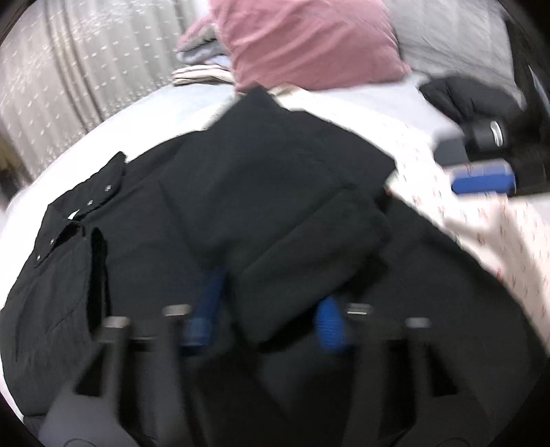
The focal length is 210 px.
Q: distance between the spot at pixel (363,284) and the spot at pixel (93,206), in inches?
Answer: About 13.0 in.
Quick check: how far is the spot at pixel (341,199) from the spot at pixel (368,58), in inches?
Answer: Estimated: 19.1 in.
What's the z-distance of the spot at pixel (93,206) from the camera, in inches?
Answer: The depth is 8.9 in.
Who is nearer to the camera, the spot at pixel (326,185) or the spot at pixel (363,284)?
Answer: The spot at pixel (326,185) is the nearer one.
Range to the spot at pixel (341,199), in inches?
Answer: Approximately 3.7 in.
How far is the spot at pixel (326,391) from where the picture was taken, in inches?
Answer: The depth is 3.3 in.
